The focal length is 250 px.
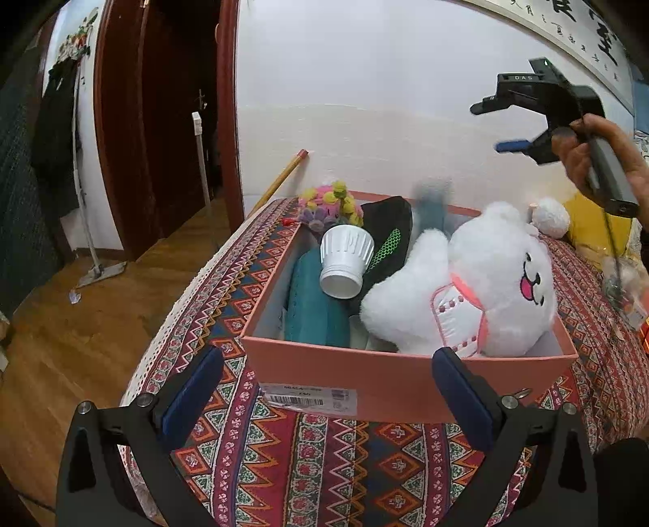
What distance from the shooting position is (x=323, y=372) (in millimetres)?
175

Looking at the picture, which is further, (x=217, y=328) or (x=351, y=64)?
(x=351, y=64)

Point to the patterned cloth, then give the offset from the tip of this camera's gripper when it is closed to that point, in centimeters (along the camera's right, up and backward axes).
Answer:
(324, 465), offset (0.1, -14.1, -5.0)

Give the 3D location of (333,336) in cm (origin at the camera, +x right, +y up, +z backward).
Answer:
(0.8, -5.8, -23.0)

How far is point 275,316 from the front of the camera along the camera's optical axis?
224 mm

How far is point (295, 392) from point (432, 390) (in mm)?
117

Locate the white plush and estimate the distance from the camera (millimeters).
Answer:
[479, 283], 177 millimeters

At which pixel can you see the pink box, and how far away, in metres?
[389,384], 0.173 metres

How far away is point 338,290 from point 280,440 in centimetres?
16.0

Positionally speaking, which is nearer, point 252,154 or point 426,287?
point 426,287

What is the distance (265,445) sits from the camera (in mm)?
196

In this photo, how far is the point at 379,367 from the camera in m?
0.161

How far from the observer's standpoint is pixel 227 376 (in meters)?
0.257

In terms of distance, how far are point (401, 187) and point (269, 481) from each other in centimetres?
79.2

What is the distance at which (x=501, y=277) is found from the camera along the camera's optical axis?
166mm

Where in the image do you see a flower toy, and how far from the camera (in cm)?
(331, 202), 26.2 cm

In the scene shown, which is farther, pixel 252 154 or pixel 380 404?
pixel 252 154

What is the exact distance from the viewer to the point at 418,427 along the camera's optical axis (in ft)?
0.688

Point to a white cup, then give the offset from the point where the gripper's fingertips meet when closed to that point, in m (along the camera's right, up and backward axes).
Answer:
(345,259), offset (0.020, 0.048, -0.105)

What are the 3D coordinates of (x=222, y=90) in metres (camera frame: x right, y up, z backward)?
(-0.333, 0.603, -0.610)

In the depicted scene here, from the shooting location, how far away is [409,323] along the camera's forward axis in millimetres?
185

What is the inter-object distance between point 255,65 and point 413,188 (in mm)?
650
